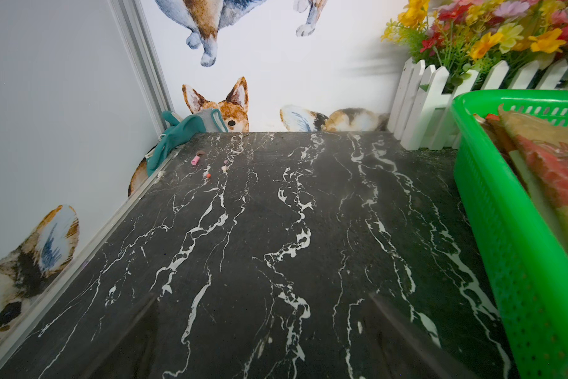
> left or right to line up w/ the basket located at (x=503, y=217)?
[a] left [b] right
b
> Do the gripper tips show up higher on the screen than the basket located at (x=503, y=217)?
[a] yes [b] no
b
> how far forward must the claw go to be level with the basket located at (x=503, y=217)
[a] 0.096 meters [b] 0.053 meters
b
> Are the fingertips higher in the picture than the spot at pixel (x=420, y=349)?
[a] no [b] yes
b
